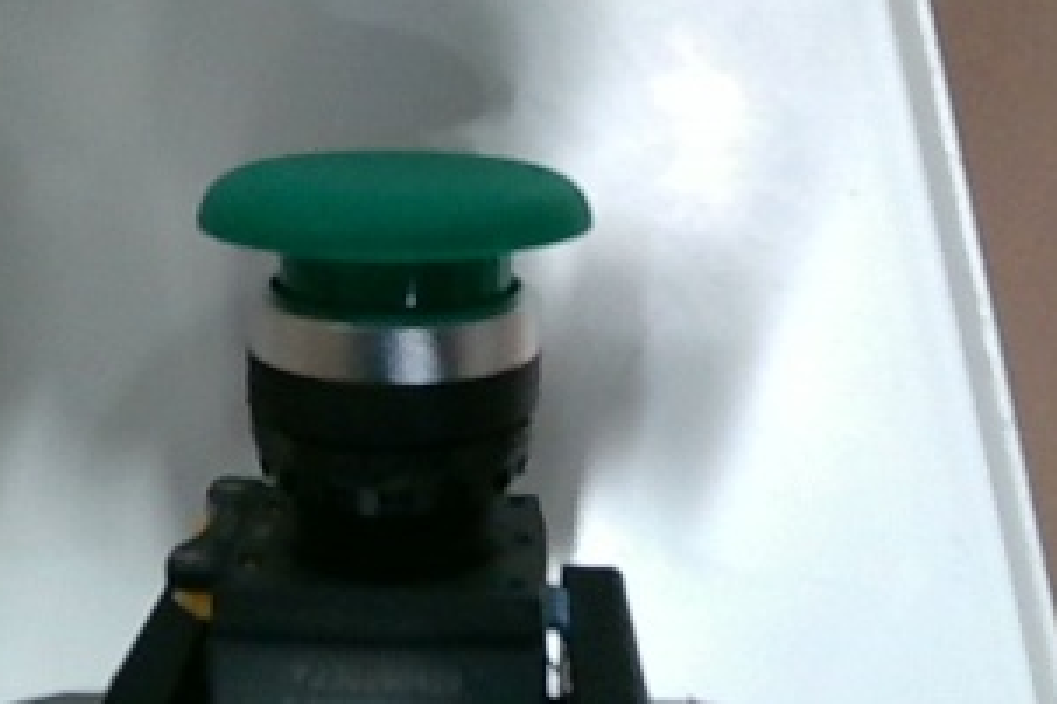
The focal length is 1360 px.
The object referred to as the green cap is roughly 3.7cm long.
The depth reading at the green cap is 13.2cm.
